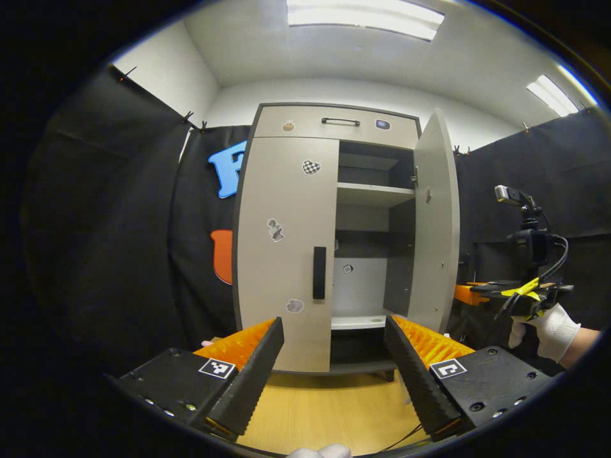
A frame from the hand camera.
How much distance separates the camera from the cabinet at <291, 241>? 0.505 metres
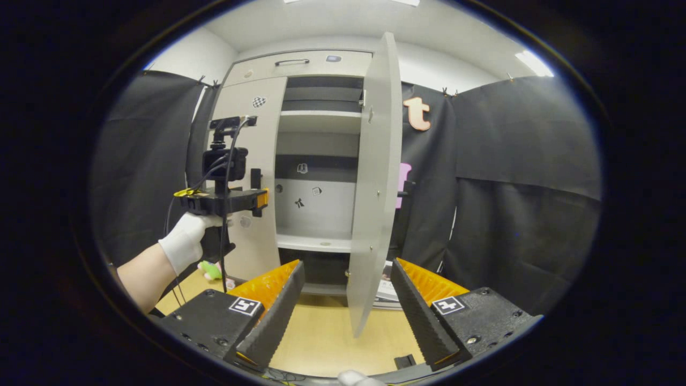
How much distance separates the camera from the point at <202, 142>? 0.335 metres
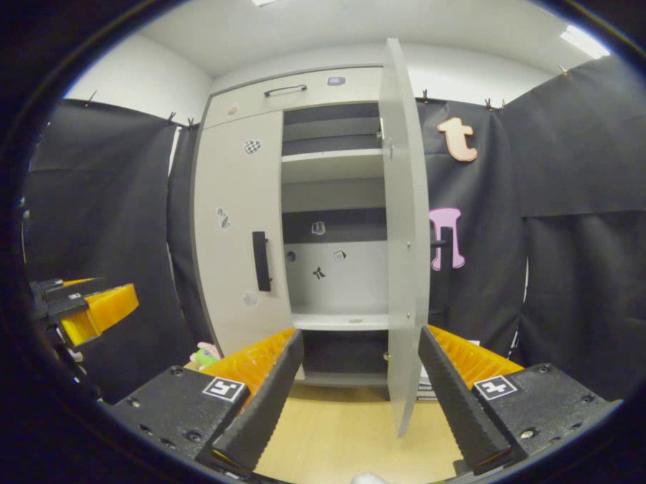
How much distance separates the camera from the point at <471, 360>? 0.077 metres
